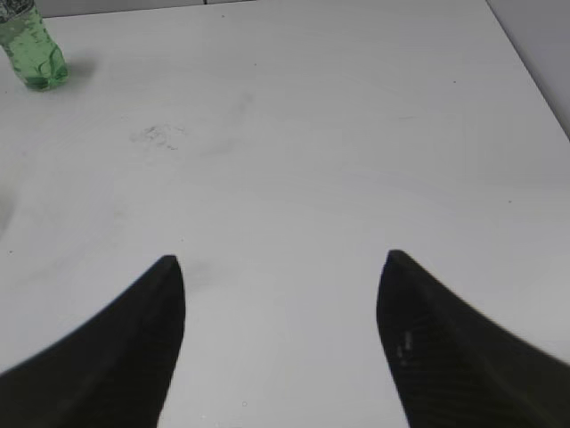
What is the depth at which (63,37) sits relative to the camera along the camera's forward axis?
0.62 m

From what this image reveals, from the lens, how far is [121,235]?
404 millimetres

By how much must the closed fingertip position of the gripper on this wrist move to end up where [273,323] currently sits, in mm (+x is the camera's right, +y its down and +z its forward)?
(-9, 73, 222)

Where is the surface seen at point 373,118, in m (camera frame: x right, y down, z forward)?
(0.095, -0.087, 0.479)

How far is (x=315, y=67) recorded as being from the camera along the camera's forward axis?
0.54 meters

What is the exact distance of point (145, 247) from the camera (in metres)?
0.39

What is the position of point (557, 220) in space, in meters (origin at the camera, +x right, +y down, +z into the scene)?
(0.235, 0.020, 0.384)

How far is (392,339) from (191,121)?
42.5 centimetres

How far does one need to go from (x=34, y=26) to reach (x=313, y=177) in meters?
0.37

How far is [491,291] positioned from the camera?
34.9cm

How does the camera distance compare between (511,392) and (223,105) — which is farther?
(223,105)

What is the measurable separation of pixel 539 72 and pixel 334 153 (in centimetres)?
27.4

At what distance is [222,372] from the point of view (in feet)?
1.06

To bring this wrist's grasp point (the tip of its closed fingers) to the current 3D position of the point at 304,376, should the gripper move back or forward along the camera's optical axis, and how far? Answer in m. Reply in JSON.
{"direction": "forward", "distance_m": 0.196}

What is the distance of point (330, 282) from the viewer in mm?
361

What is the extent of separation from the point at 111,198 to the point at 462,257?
33.0cm

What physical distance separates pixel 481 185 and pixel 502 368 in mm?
377

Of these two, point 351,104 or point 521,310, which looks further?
point 351,104

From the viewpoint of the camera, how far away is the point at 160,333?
9.7 cm

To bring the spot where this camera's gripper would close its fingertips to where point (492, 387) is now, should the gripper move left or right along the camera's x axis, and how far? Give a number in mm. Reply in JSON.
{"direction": "right", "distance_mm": 32}

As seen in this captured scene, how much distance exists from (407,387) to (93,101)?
0.53 metres

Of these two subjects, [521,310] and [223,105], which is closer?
[521,310]

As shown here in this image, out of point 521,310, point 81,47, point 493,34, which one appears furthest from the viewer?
point 81,47

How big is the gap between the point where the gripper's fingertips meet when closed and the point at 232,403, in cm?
22.6

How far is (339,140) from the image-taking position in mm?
462

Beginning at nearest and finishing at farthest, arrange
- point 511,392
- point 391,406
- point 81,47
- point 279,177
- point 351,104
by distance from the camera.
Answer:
point 511,392
point 391,406
point 279,177
point 351,104
point 81,47

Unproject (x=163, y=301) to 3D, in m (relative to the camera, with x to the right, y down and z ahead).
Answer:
(-0.028, 0.023, 0.098)
